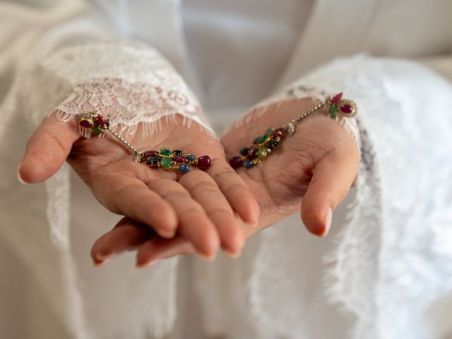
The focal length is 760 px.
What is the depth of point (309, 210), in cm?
41.6
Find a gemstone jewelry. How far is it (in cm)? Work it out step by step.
Pixel: (140, 156)
Endpoints: (77, 121), (205, 169)
Apparent size = sqrt((205 - 77)**2 + (169 - 121)**2) = 137 px
True size ~ 8.5 cm
Depth = focal length * true size / apparent size = 760 * 8.5 / 137 = 47.2 cm
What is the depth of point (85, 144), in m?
0.47
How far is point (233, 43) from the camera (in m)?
0.66
